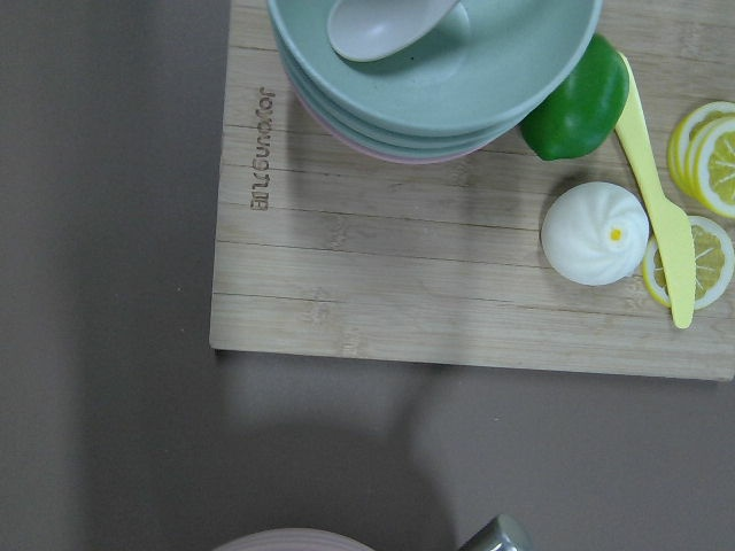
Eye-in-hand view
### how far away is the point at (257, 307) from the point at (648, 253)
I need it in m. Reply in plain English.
Around 0.24m.

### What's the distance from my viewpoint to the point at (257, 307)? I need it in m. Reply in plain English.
Looks like 0.31m.

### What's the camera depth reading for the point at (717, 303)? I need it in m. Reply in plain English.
Approximately 0.34m.

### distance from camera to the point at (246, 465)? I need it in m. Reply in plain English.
Roughly 0.34m.

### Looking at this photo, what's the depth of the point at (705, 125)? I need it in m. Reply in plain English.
That's 0.32m.

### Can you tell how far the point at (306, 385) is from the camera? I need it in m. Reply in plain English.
The camera is 0.33m from the point at (306, 385).

